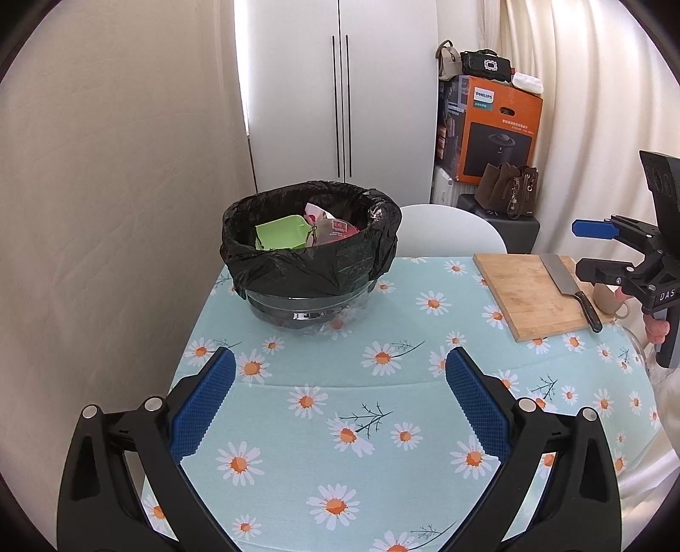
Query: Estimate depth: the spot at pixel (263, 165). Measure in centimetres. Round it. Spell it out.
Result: One hundred thirty centimetres
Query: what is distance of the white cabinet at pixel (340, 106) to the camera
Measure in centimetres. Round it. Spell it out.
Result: One hundred eleven centimetres
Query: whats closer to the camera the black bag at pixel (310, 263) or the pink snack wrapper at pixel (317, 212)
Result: The black bag
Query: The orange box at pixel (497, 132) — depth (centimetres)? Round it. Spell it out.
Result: Ninety centimetres
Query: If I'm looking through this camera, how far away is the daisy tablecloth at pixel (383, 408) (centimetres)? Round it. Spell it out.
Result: Thirty-two centimetres
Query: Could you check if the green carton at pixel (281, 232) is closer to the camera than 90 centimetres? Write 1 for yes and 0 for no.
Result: 1
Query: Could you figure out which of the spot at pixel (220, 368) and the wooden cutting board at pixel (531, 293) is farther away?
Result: The wooden cutting board at pixel (531, 293)
